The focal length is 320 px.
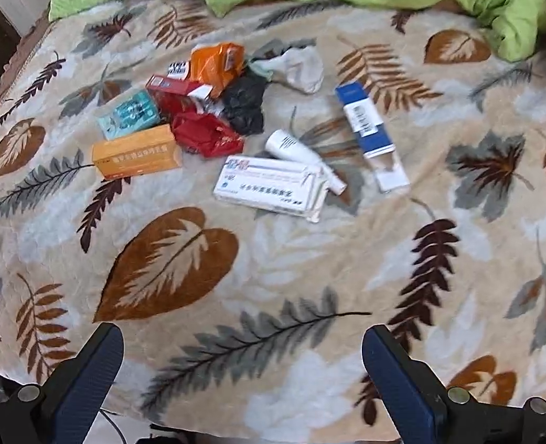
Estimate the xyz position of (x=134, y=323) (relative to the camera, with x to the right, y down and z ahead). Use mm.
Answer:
(-146, 107, 306)

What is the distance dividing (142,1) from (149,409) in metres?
0.699

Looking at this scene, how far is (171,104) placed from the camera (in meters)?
0.385

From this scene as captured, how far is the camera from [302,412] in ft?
0.909

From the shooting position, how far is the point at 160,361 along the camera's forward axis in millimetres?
293

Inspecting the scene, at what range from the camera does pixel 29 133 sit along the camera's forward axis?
0.415m

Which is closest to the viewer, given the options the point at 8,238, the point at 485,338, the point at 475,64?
the point at 485,338

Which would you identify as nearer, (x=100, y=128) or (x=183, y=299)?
(x=183, y=299)

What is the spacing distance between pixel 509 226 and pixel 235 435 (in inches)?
15.65

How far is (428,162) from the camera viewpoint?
1.165 feet

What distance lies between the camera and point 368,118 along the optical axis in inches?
13.53

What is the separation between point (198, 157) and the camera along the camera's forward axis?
379 mm

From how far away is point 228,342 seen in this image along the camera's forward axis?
0.296m

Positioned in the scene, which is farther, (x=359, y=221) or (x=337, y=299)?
(x=359, y=221)

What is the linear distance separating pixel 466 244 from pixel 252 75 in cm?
32.5

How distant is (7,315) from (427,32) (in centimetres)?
79.9

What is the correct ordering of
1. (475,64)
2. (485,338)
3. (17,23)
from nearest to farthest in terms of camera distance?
1. (485,338)
2. (475,64)
3. (17,23)

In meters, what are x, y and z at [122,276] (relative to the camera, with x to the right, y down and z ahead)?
(-0.165, 0.059, 0.325)

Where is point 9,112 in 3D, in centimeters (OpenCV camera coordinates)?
(-50.7, -22.5, 44.7)

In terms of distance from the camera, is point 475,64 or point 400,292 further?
point 475,64

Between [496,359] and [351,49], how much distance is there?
0.461 m

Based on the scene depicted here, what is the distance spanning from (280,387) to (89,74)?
0.561 m

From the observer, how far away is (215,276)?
1.056ft
